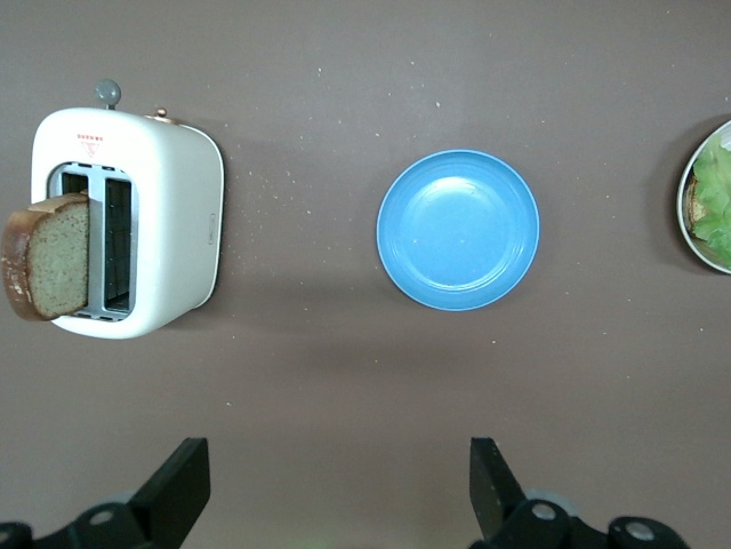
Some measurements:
Input: If you push the toaster sideways from its right side, as seen from the camera, does it move toward the gripper or away from the gripper?
Output: Away from the gripper
Input: Which side of the image centre is crowded by the toaster, left or right?
Output: Left
